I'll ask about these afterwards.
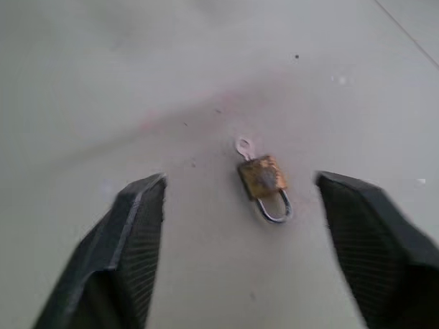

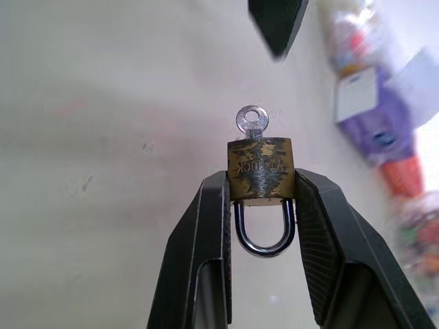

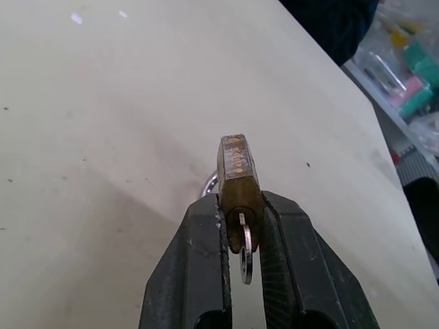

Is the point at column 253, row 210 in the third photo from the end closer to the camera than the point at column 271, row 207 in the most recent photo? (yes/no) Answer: no
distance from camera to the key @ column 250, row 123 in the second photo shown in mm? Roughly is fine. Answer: 105
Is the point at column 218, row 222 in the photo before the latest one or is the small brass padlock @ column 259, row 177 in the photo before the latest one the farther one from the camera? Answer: small brass padlock @ column 259, row 177 in the photo before the latest one
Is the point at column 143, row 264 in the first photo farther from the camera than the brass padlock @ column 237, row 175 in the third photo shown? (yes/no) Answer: no
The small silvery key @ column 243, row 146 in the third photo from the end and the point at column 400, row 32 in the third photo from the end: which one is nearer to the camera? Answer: small silvery key @ column 243, row 146 in the third photo from the end
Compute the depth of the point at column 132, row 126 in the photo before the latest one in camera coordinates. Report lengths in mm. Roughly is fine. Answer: 153
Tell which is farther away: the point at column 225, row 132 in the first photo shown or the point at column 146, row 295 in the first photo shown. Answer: point at column 225, row 132 in the first photo shown
